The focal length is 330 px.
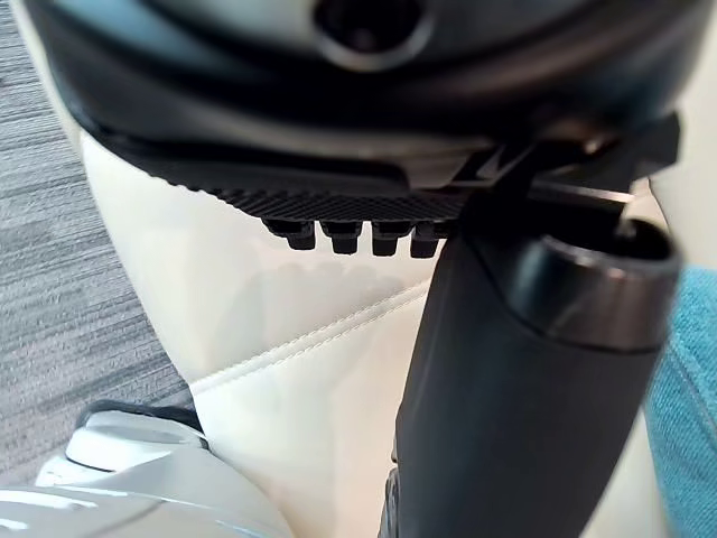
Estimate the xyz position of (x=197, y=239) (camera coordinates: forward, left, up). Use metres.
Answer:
(0.208, 0.109, 0.030)

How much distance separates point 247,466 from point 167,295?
0.404 feet

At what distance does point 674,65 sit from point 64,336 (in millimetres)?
674

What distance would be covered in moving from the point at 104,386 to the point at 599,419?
2.096 feet

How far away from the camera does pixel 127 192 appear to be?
0.700ft

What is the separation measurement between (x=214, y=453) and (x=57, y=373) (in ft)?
1.412

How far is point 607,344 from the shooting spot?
0.137ft

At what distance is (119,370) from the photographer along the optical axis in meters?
0.507

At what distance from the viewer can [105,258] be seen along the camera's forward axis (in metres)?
0.522

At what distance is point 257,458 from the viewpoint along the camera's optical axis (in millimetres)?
214

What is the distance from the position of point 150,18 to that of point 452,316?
5.5 centimetres

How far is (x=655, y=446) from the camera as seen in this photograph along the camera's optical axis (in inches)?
8.09

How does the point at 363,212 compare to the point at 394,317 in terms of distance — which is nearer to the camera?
the point at 363,212

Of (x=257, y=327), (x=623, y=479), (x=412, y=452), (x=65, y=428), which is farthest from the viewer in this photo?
(x=65, y=428)

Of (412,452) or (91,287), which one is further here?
(91,287)

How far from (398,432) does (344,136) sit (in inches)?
2.60

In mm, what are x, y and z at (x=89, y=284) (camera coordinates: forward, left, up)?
(509, 433, 6)

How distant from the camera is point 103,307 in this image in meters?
0.511

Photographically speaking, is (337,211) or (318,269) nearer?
(337,211)

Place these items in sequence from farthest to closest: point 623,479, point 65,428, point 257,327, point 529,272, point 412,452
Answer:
point 65,428 → point 623,479 → point 257,327 → point 412,452 → point 529,272

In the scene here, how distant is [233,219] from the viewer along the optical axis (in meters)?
0.209

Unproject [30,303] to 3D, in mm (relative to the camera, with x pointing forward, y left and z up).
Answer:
(480, 498, -21)

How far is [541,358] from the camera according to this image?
1.74 inches
